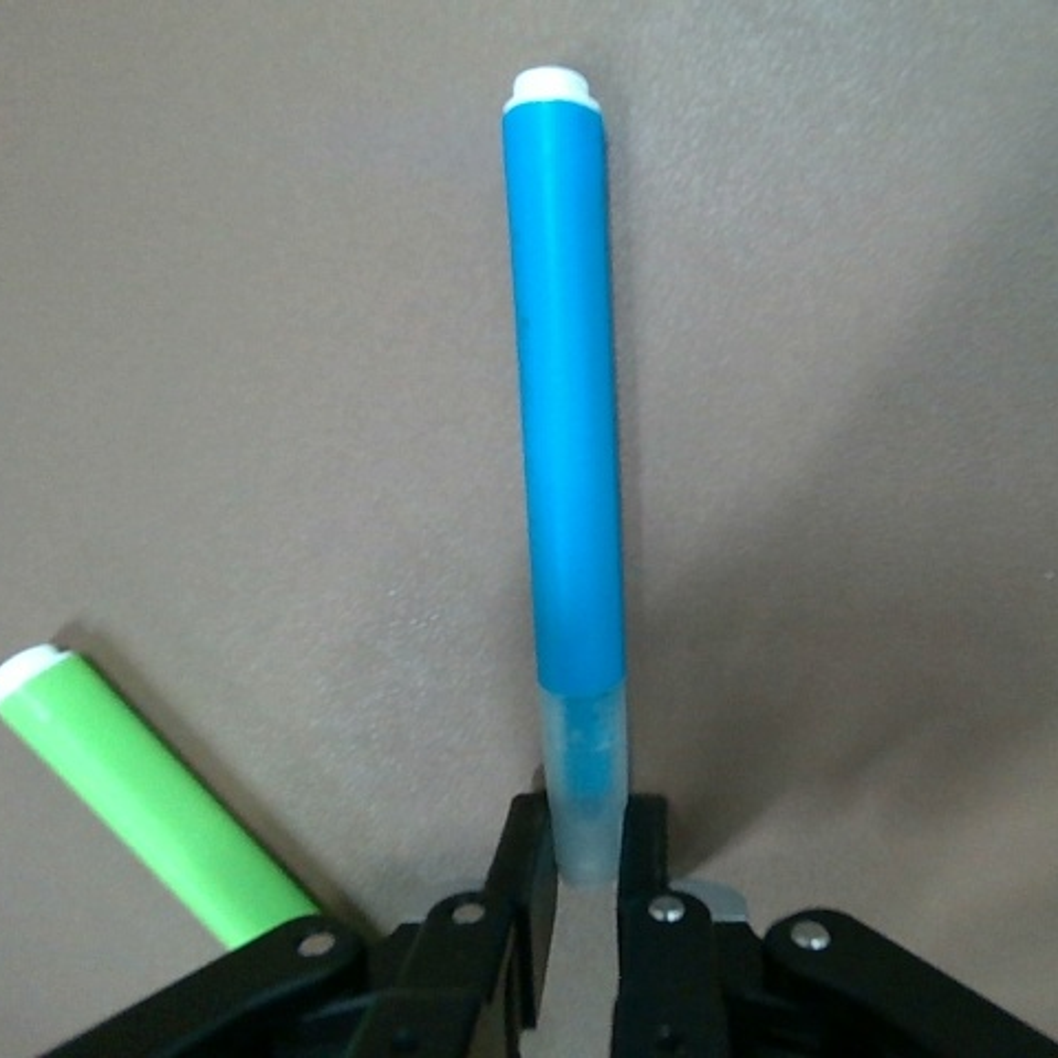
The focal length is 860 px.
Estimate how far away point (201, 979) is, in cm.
10.2
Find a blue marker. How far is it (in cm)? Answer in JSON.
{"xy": [554, 131], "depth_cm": 12.2}
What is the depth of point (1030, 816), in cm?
14.9
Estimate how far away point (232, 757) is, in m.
0.16
